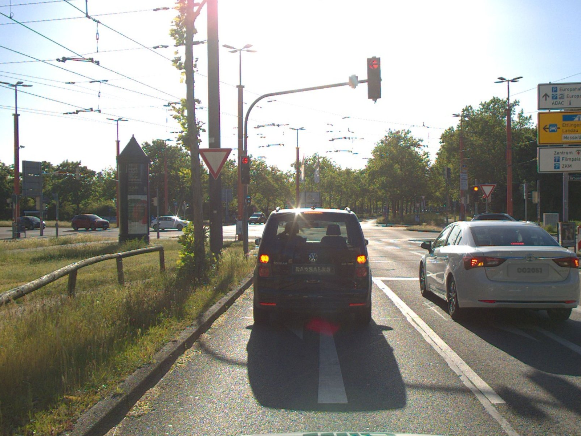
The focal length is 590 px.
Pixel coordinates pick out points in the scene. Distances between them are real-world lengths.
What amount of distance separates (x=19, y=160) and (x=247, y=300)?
153 ft

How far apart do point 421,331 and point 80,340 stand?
167 inches

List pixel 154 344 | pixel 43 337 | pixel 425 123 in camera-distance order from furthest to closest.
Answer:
pixel 425 123
pixel 154 344
pixel 43 337

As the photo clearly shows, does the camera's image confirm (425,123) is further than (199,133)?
Yes

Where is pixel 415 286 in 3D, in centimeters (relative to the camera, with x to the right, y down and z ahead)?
(279, 146, 1297)

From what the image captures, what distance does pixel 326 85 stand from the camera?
57.3 ft

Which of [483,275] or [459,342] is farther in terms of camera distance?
[483,275]

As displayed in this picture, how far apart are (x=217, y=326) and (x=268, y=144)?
83.3ft

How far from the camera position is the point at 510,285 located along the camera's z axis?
26.1ft

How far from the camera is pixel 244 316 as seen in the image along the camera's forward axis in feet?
30.1

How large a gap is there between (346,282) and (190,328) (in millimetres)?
2144

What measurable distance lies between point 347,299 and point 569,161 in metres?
17.4

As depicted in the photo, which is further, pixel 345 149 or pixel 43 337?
pixel 345 149

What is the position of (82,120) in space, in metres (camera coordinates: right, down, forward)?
(-8.54, -3.83, 24.53)

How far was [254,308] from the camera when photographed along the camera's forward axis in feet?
32.9

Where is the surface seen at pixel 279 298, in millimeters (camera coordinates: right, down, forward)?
(-148, 1043, 7988)

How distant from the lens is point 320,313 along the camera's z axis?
30.0ft

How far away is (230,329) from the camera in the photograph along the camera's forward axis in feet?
26.4

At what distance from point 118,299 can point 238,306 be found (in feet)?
8.63

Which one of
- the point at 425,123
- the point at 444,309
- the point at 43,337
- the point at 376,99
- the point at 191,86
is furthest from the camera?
the point at 425,123

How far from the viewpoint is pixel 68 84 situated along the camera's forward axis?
22589mm

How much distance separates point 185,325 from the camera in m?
7.57

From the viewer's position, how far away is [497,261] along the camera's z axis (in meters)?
8.02
